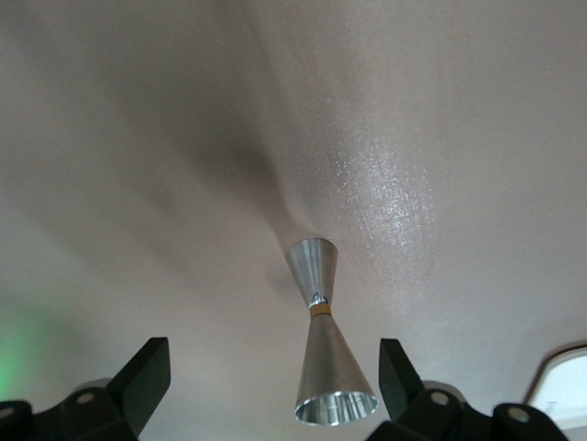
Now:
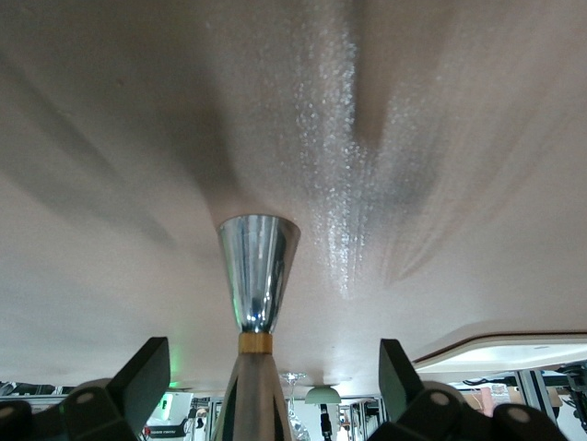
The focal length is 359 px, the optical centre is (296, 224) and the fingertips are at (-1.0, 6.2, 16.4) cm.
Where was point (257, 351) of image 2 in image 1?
[321, 312]
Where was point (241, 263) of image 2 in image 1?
[303, 268]
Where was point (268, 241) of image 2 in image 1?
[317, 251]
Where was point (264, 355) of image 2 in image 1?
[325, 315]
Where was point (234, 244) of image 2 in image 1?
[297, 258]
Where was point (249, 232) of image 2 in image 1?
[304, 249]
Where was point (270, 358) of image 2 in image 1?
[331, 318]
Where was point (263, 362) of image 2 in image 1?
[326, 319]
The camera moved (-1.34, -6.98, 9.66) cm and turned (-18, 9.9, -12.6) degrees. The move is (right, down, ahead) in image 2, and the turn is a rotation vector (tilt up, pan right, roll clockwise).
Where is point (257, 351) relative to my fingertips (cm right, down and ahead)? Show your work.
In image 1: (321, 312)
Lens distortion: small
Without the rotation = (321, 312) rotated by (18, -9.9, 12.6) degrees = (252, 195)
Shift in y = 195 - 351 = -156 px
Pixels from centre = 195 - 224 = -29 px
Depth = (focal length × move down - pixels from centre × move ahead) / shift = (359 × (-6.98) - (-29) × 9.66) / (-156) = (-2505.82 - (-280.14)) / (-156) = -2225.68 / (-156) = 14.3 cm
Right of the camera = (x - centre x) × depth / focal length = (257 - 296) × 14.3 / 359 = -1.6 cm
Down from the camera = (y - centre y) × depth / focal length = (351 - 224) × 14.3 / 359 = 5.1 cm
From the fingertips = (right, down, depth) - fingertips = (-1.6, 5.1, 14.3) - (-1.0, 6.2, 16.4) = (-0.6, -1.1, -2.1) cm
Between the fingers? maybe
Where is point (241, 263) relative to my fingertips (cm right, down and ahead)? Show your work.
In image 1: (303, 268)
Lens distortion: small
Without the rotation = (303, 268) rotated by (18, -9.9, 12.6) degrees = (243, 148)
Shift in y = 148 - 263 = -115 px
Pixels from centre = 148 - 224 = -76 px
Depth = (focal length × move down - pixels from centre × move ahead) / shift = (359 × (-6.98) - (-76) × 9.66) / (-115) = (-2505.82 - (-734.16)) / (-115) = -1771.66 / (-115) = 15.4 cm
Right of the camera = (x - centre x) × depth / focal length = (241 - 296) × 15.4 / 359 = -2.4 cm
Down from the camera = (y - centre y) × depth / focal length = (263 - 224) × 15.4 / 359 = 1.7 cm
From the fingertips = (right, down, depth) - fingertips = (-2.4, 1.7, 15.4) - (-1.0, 6.2, 16.4) = (-1.4, -4.5, -1.0) cm
Between the fingers? no
